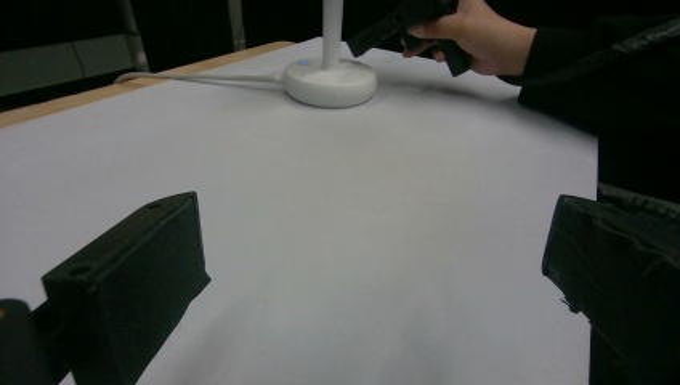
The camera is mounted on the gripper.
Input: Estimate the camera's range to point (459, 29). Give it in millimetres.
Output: Approx. 391 millimetres
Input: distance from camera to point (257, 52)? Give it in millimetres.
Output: Approx. 651 millimetres
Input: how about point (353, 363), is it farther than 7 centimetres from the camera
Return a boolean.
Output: True
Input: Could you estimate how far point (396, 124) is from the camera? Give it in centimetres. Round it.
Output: Approx. 39 centimetres
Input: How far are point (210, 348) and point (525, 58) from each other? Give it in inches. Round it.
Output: Approx. 16 inches
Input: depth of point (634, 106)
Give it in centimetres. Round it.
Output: Approx. 35 centimetres
